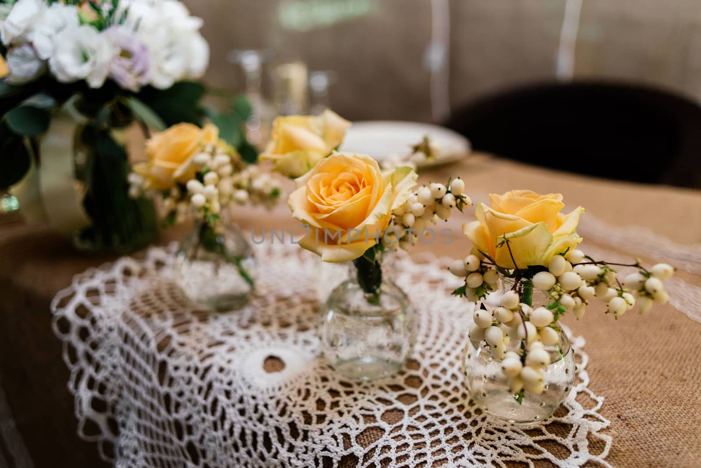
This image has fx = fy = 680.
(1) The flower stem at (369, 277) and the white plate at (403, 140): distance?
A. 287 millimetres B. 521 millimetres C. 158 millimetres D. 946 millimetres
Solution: B. 521 millimetres
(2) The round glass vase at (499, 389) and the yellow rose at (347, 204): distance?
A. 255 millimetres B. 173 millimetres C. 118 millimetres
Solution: B. 173 millimetres
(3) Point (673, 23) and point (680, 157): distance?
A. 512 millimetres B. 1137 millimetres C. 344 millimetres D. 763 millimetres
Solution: C. 344 millimetres
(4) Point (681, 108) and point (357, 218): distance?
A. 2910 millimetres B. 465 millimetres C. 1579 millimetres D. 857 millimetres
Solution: D. 857 millimetres
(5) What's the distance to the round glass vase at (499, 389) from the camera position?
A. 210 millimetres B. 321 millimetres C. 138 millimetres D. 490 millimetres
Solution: D. 490 millimetres
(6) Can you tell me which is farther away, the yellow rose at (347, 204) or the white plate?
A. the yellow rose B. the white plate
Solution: B. the white plate
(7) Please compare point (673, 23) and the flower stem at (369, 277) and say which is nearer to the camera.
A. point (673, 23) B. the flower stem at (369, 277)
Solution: B. the flower stem at (369, 277)
